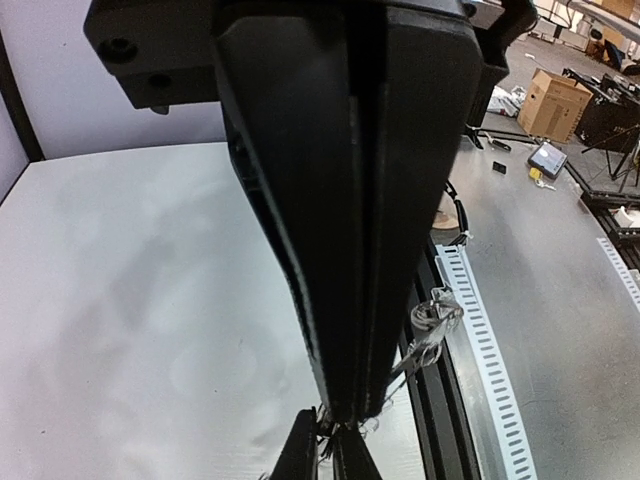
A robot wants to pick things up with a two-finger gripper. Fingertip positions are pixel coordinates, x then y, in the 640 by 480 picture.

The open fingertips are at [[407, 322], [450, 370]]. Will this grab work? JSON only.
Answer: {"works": true}

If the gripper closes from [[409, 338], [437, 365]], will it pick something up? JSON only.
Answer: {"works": true}

